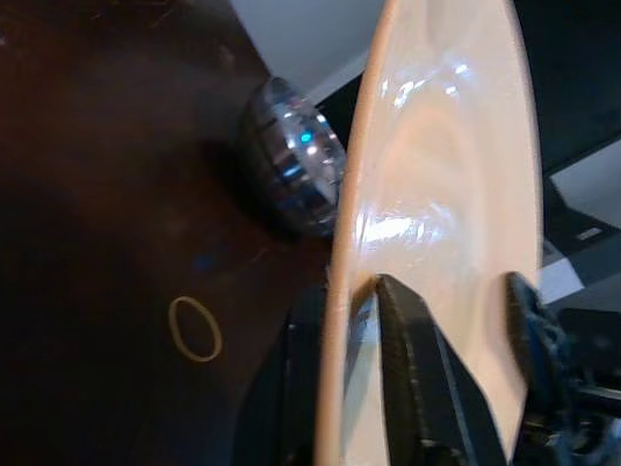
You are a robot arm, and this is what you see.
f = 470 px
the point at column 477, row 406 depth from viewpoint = 7.5 cm.
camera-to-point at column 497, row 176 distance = 18.8 cm.
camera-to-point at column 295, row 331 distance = 8.7 cm.
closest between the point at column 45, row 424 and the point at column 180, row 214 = The point at column 45, row 424.
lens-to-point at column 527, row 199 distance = 21.6 cm.
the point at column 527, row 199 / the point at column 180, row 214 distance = 21.6 cm.
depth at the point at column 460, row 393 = 7.7 cm.
